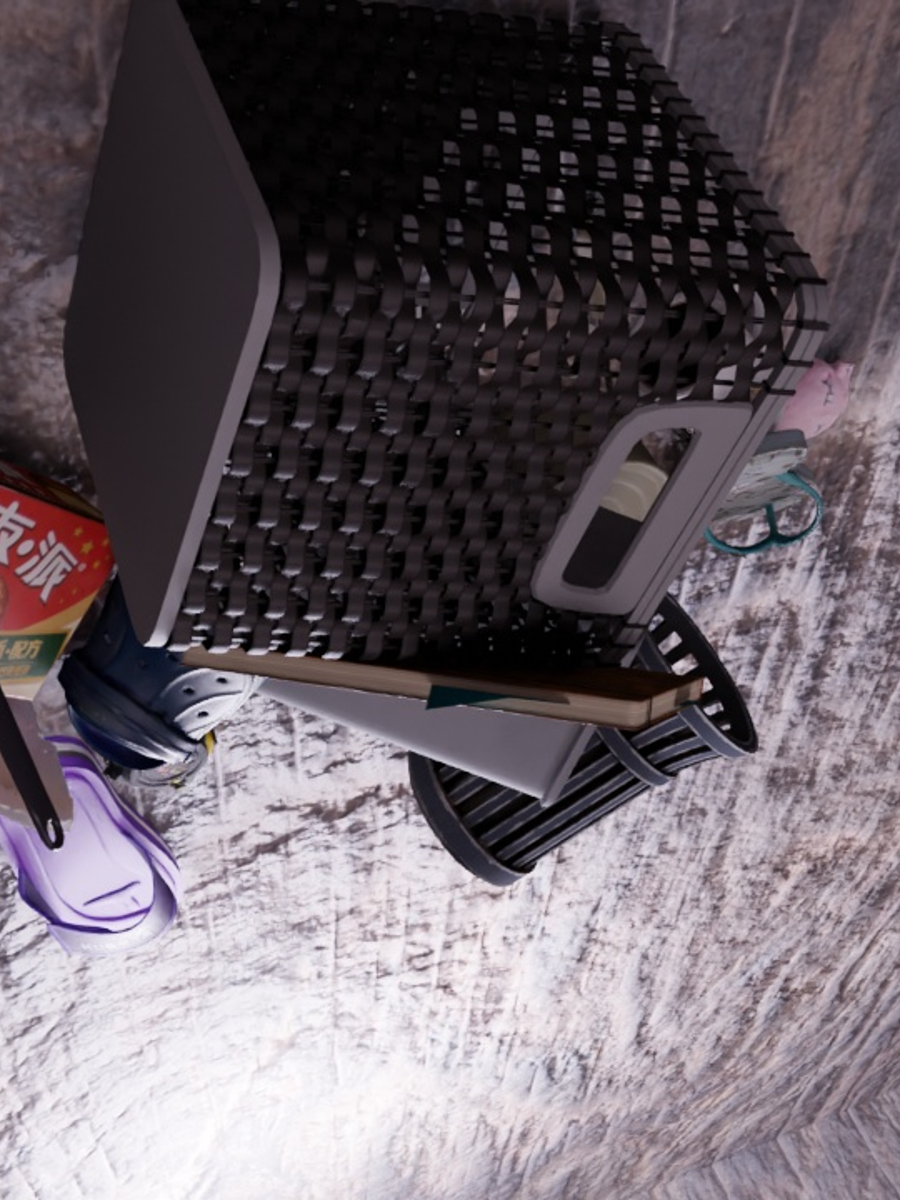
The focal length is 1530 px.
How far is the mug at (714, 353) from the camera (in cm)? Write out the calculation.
Edges: (632, 336), (790, 336)
Physical size ~ 10.0 cm
Size in the image = 790 - 632 = 158 px
Depth = focal length * physical size / size in the image = 1530 * 10.0 / 158 = 96.8 cm
